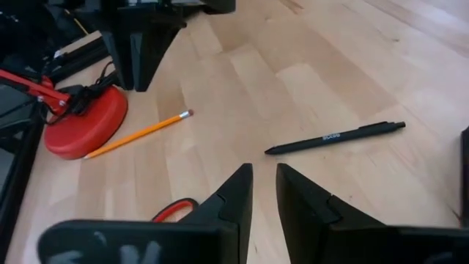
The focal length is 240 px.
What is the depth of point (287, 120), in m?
0.30
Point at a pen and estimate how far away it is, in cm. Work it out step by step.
Location: (383, 127)
Edge pixels: (264, 152), (404, 123)
Size in pixels = sqrt((404 - 264)**2 + (152 - 123)**2) = 143 px
Physical size ~ 14.8 cm
Depth = focal length * physical size / size in pixels = 240 * 14.8 / 143 = 24.8 cm
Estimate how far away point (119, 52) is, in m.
0.22
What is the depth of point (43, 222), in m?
0.32
